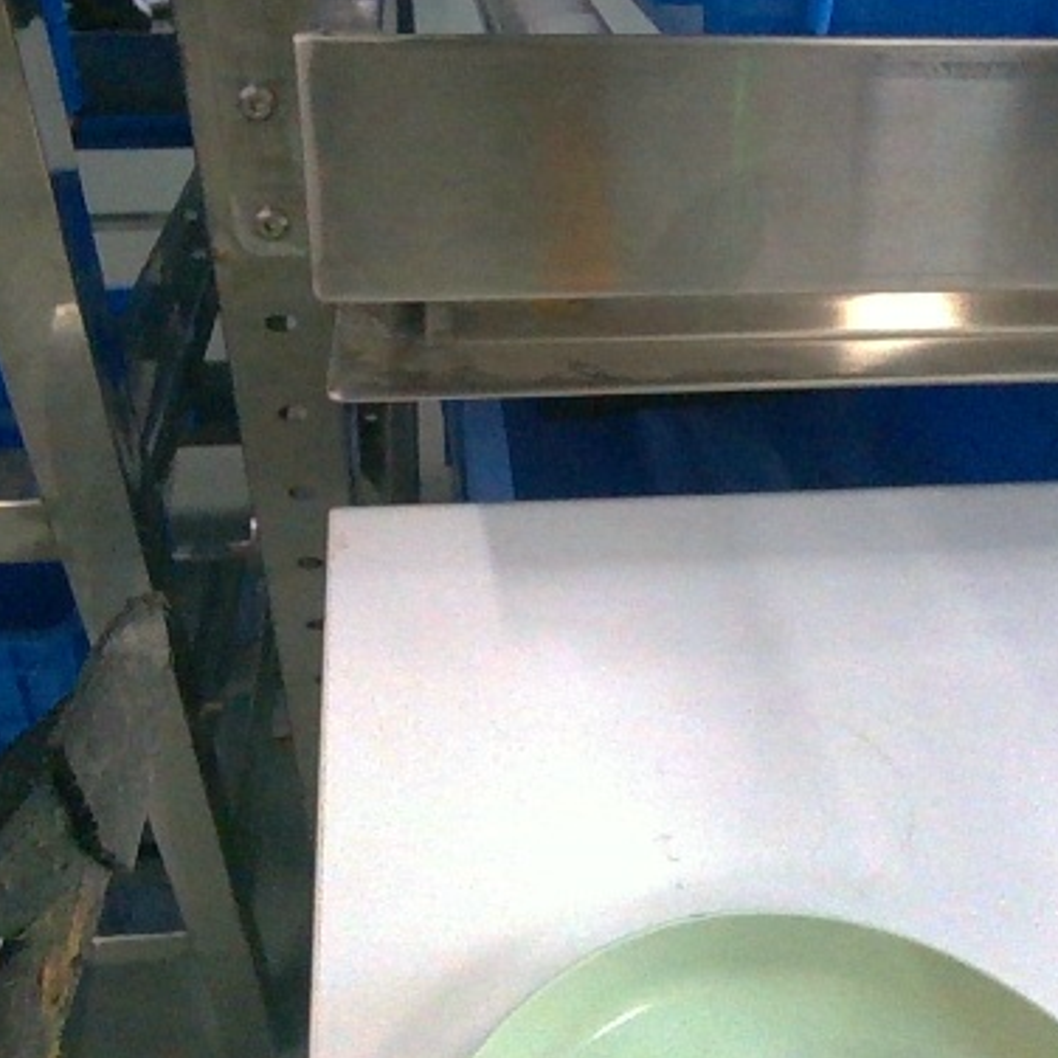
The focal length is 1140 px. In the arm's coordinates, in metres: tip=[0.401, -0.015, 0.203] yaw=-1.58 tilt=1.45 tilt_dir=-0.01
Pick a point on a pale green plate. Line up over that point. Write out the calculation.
Pale green plate: at (800, 1031)
Going straight down, the gripper lands: below the picture
Gap right in the picture: about 0.062 m
Gap up in the picture: about 0.065 m
Picture right, in the arm's axes = (cos(yaw), sin(yaw)) = (cos(-1.58), sin(-1.58)) = (-0.009, -1.000)
Picture up, in the arm's axes = (-sin(yaw), cos(yaw)) = (1.000, -0.009)
Move = gap right * picture right + gap up * picture up = 0.062 * (-0.009, -1.000) + 0.065 * (1.000, -0.009) = (0.064, -0.063) m
New position = tip + move = (0.401, -0.015) + (0.064, -0.063) = (0.465, -0.078) m
Length of the move = sqrt(0.064^2 + (-0.063)^2) = 0.090 m
Already lined up (within 0.02 m)? 0.090 >= 0.02, so no
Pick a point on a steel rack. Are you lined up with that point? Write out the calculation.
Steel rack: at (9, 327)
Going straight down, the gripper lands: below the picture
Gap right in the picture: about -0.193 m
Gap up in the picture: about 0.301 m
Picture right, in the arm's axes = (cos(yaw), sin(yaw)) = (cos(-1.58), sin(-1.58)) = (-0.009, -1.000)
Picture up, in the arm's axes = (-sin(yaw), cos(yaw)) = (1.000, -0.009)
Move = gap right * picture right + gap up * picture up = -0.193 * (-0.009, -1.000) + 0.301 * (1.000, -0.009) = (0.303, 0.190) m
New position = tip + move = (0.401, -0.015) + (0.303, 0.190) = (0.704, 0.175) m
Length of the move = sqrt(0.303^2 + 0.190^2) = 0.358 m
Lined up (within 0.02 m)? 0.358 >= 0.02, so no
